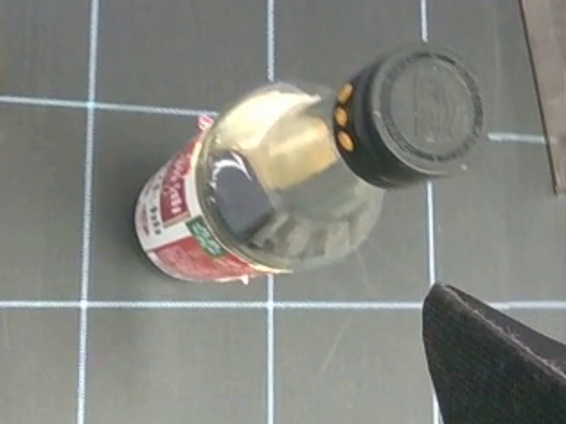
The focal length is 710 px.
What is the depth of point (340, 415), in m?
0.403
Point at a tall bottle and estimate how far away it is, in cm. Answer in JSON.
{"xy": [275, 191], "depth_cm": 21.3}
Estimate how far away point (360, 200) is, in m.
0.208
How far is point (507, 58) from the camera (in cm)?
46.6
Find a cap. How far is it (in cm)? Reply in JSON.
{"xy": [410, 114], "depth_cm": 15.5}
